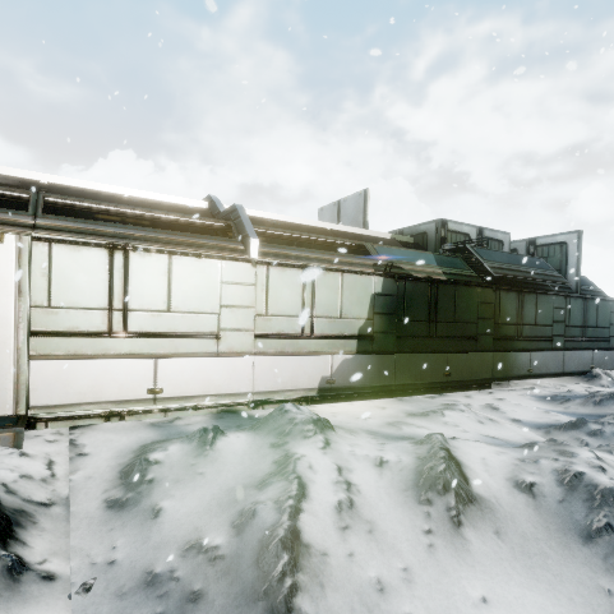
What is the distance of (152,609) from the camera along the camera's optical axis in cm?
304

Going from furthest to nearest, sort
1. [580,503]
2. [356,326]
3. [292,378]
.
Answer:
[356,326] > [292,378] > [580,503]

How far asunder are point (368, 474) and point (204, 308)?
13.4 feet

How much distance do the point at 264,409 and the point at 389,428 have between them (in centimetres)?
244

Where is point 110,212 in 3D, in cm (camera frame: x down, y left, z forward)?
(-188, 397, 822)

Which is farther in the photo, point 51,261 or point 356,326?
point 356,326

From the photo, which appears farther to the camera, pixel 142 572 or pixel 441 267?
pixel 441 267

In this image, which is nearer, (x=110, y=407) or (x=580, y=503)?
(x=580, y=503)

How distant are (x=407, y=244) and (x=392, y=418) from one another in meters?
7.33

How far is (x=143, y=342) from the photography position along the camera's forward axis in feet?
22.0

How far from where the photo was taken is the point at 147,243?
7.14 m

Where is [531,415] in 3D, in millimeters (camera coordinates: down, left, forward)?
(2404, -4925, 9017)

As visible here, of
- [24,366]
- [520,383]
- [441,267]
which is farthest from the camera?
[520,383]

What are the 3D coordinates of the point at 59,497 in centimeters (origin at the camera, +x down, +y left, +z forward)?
(215, 279, 440)

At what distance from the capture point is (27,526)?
147 inches

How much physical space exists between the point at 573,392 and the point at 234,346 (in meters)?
9.22

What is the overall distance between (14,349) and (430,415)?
702cm

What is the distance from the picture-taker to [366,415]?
7857mm

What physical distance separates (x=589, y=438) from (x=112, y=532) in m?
7.83

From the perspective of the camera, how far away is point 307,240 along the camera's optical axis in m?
10.6

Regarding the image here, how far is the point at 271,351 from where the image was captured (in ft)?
26.0

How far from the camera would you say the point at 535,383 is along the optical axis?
42.5 ft

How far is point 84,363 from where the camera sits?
246 inches
